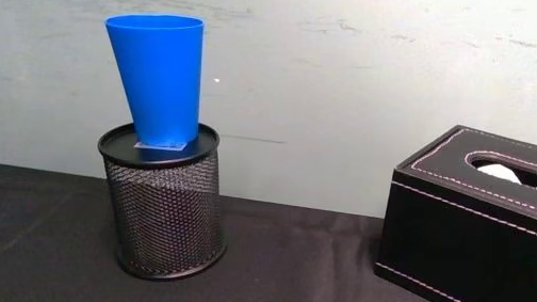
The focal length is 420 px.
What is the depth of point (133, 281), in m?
0.315
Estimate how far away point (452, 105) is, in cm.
59.4
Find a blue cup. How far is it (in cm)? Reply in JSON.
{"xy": [157, 47], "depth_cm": 26.0}
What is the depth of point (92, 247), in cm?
34.6
